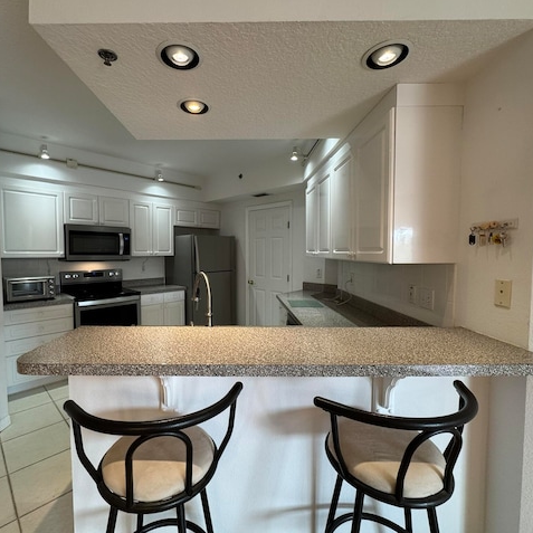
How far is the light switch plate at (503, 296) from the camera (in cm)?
105.1
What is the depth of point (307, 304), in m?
2.591
